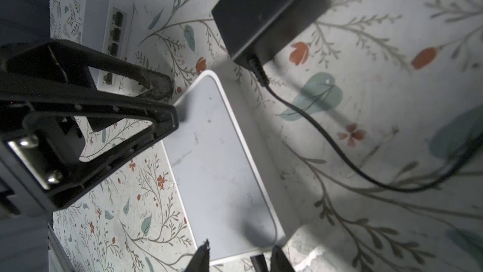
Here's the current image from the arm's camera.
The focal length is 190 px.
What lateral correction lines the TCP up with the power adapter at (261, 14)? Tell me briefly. Around 1.2 cm right.
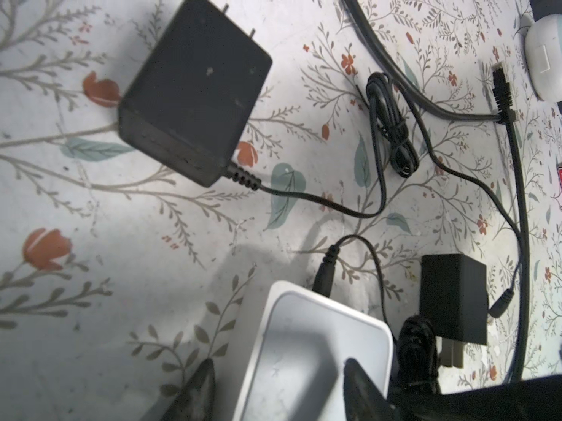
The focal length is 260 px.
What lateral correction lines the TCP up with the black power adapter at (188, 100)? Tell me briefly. Around 2.7 cm left.
